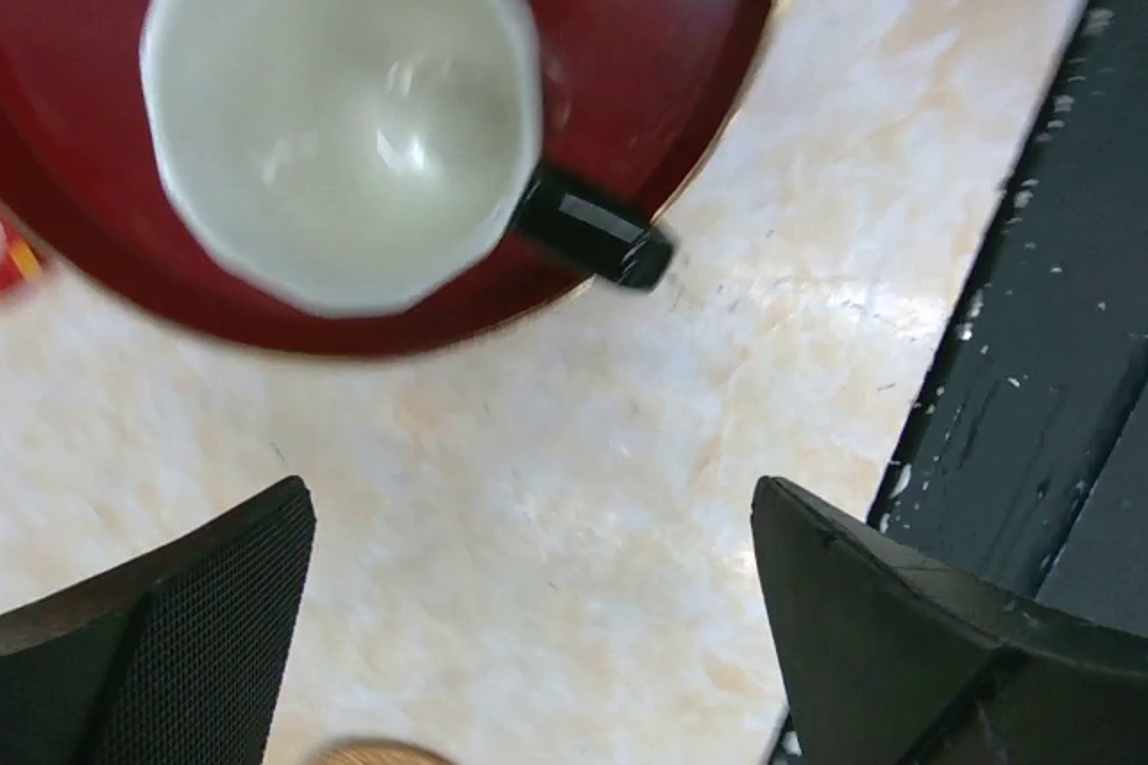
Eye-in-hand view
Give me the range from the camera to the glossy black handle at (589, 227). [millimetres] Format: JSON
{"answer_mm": 168}
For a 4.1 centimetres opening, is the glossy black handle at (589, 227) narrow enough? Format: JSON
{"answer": true}
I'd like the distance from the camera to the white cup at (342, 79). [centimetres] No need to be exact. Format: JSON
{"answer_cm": 16}
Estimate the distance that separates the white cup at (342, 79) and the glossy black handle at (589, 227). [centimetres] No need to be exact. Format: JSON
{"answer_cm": 6}
